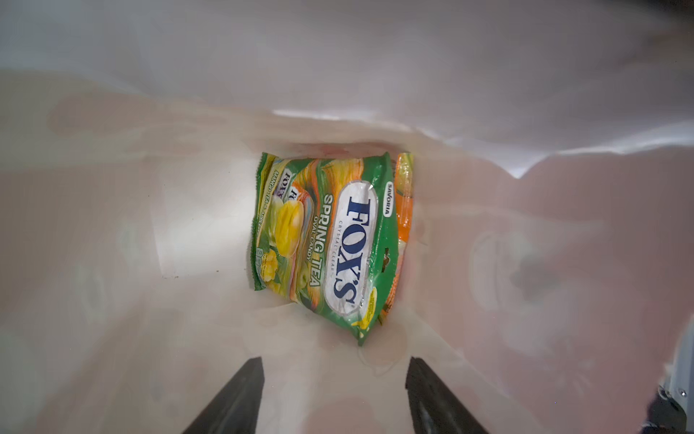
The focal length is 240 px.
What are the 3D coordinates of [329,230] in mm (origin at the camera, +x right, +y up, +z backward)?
(-5, -1, -193)

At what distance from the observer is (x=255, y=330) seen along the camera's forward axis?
0.246 meters

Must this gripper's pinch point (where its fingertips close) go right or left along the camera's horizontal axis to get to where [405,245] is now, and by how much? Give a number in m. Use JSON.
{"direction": "right", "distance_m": 0.070}

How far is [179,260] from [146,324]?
62mm

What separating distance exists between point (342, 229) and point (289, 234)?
0.164ft

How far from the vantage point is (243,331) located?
244mm

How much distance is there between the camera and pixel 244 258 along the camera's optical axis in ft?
0.898

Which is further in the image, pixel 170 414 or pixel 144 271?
pixel 144 271

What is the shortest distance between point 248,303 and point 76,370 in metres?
0.141

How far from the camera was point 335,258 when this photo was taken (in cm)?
19.0

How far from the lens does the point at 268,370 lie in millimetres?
234

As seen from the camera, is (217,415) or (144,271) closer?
(217,415)

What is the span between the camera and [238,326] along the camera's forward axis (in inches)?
9.63

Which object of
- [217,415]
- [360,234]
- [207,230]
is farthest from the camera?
[207,230]

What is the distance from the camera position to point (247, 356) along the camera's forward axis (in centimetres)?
23.5

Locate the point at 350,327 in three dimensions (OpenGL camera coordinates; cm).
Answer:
(1.2, -7.4, -19.9)

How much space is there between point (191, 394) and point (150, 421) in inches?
1.26

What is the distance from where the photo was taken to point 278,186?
0.732 ft

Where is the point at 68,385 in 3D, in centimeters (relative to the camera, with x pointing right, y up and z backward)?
(-21.9, -11.8, -19.7)

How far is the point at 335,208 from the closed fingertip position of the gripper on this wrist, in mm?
118

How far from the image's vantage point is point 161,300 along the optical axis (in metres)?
0.238

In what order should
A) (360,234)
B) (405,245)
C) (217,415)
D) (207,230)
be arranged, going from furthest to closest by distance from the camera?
(207,230) > (405,245) > (360,234) > (217,415)

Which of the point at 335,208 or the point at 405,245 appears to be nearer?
the point at 335,208

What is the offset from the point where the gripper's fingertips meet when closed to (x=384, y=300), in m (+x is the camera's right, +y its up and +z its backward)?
(0.042, -0.005, -0.111)

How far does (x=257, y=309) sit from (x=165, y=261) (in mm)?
107

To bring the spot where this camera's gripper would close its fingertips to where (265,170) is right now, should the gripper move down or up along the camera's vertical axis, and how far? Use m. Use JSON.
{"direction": "up", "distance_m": 0.108}

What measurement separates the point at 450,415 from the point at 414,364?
2.7 cm
